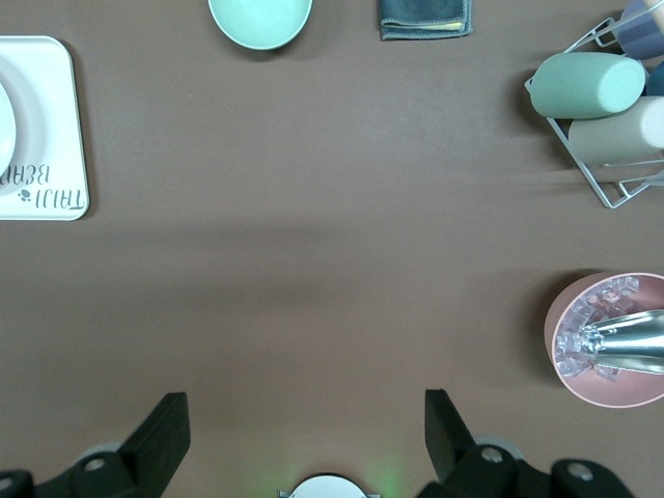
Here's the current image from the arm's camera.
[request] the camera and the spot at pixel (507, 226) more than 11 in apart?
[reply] Yes
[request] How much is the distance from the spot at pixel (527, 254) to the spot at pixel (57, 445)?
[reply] 34.6 in
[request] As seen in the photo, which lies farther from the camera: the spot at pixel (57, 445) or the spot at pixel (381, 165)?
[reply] The spot at pixel (57, 445)
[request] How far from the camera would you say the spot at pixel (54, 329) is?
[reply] 26.6 in
